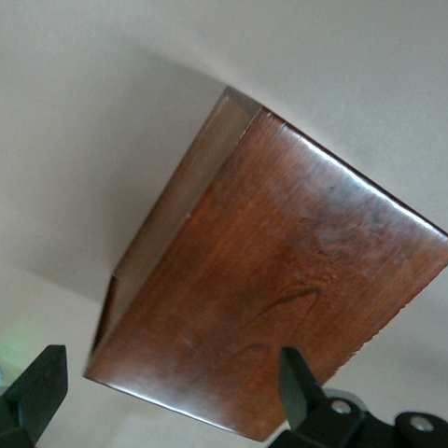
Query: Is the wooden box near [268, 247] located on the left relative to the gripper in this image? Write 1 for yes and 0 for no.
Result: 0
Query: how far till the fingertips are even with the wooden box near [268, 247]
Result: It's 7.4 in.
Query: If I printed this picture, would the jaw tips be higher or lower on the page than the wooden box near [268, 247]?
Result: In the picture, the jaw tips appear lower than the wooden box near [268, 247].
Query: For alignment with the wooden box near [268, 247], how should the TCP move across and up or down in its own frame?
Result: Shift 3.2 in to the right and 1.1 in up.
